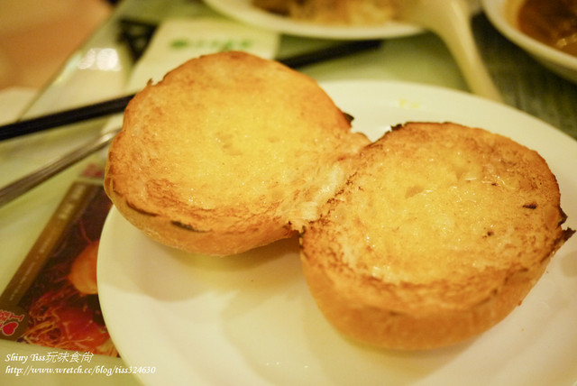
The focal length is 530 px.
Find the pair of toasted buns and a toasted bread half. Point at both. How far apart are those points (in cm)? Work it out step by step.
Pair of toasted buns: pixel (339, 197), depth ≈ 19.9 cm
Toasted bread half: pixel (433, 236), depth ≈ 18.5 cm
Gap across the image ≈ 3.4 cm
Depth gap = 19.9 − 18.5 = 1.4 cm
Total distance = √(gap across the image² + depth gap²) = √(3.4² + 1.4²) = 3.7 cm
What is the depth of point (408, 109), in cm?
25.6
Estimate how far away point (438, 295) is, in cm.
16.9
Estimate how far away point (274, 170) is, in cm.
21.1
